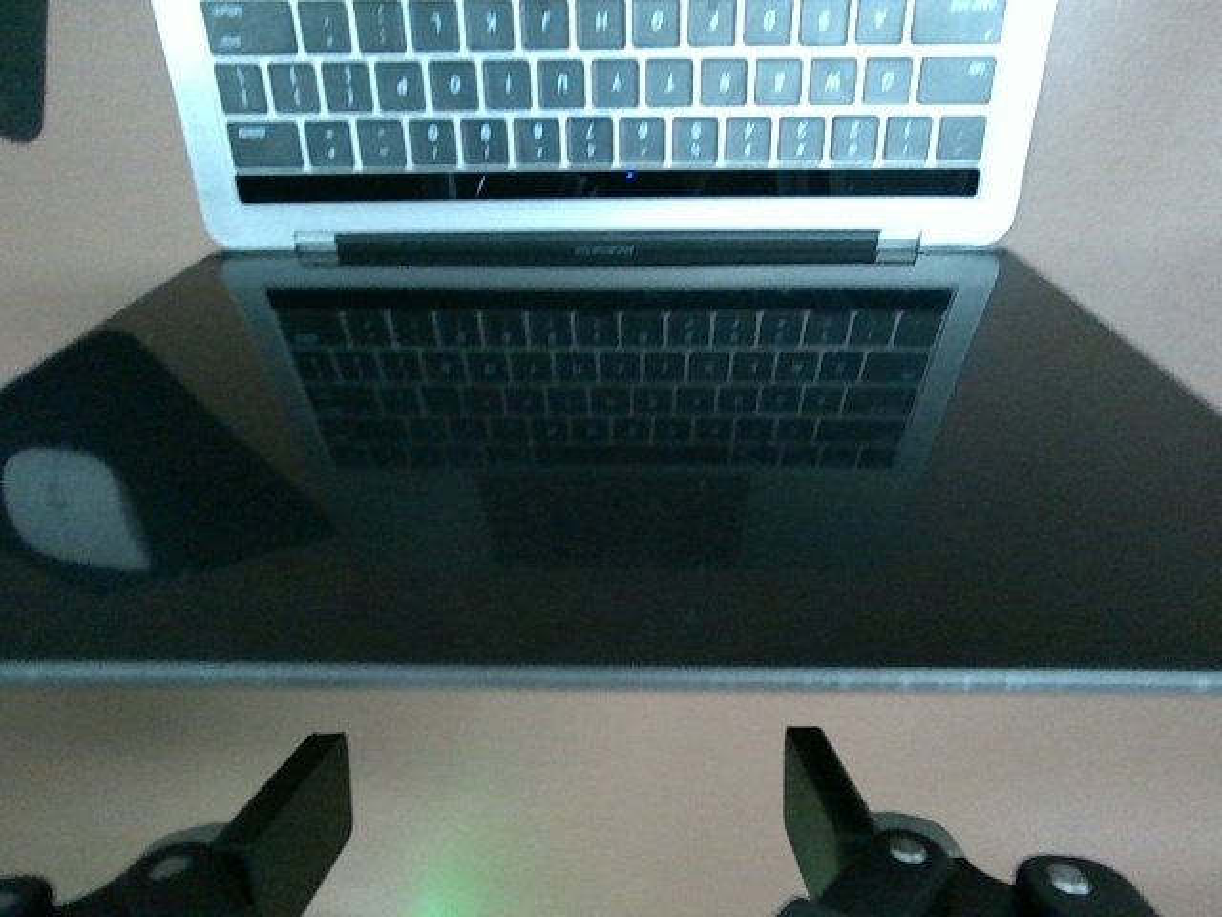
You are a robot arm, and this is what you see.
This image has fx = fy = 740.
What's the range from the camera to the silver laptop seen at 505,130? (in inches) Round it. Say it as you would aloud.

ten inches

